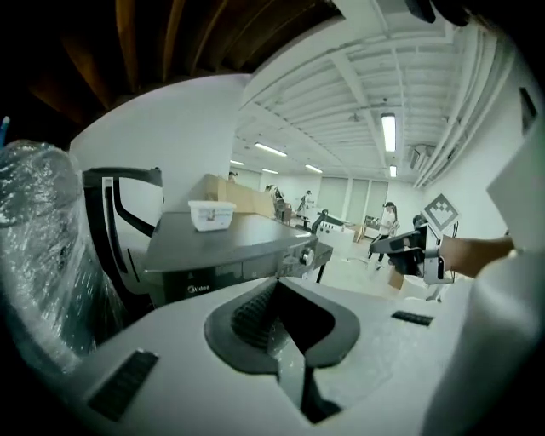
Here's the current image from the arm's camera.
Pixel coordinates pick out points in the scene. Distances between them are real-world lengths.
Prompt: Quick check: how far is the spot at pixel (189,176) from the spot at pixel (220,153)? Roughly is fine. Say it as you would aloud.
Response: forty-three centimetres

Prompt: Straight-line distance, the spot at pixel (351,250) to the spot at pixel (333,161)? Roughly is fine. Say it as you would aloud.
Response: three hundred one centimetres

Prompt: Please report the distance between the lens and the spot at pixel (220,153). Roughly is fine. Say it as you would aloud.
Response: one hundred thirty-one centimetres

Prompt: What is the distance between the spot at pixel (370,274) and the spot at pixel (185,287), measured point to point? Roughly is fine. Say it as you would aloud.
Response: three hundred sixteen centimetres

